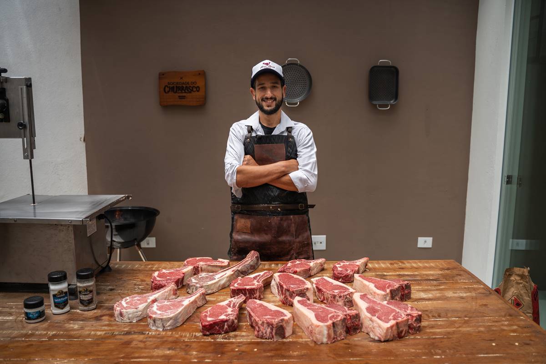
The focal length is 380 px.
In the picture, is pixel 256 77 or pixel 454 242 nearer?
pixel 256 77

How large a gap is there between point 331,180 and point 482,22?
2183mm

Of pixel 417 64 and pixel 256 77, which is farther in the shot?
pixel 417 64

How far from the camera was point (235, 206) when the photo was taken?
273cm

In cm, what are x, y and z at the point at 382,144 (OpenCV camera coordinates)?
(117, -40, 401)

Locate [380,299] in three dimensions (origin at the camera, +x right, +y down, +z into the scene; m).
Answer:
(0.53, 0.59, 1.87)

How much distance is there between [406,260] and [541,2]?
2.39 metres

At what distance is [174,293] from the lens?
1931mm

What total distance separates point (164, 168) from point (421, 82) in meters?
2.86

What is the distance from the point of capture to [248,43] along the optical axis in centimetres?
386

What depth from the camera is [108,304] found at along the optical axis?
6.10 ft

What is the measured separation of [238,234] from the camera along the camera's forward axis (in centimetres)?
268

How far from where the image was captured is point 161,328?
164 cm

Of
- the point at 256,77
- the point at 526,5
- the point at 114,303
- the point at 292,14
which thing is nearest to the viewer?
the point at 114,303

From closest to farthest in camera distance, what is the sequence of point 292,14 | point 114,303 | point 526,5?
point 114,303 < point 526,5 < point 292,14

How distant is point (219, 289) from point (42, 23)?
3424 millimetres

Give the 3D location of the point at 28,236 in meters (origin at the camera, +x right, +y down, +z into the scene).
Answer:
(-1.24, 0.28, 1.92)

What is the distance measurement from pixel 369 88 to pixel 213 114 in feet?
5.38

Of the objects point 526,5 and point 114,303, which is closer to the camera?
point 114,303

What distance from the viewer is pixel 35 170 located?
3.92 meters

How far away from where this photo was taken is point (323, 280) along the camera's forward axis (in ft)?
6.61

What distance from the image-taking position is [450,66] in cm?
392

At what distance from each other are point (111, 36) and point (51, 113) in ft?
3.33
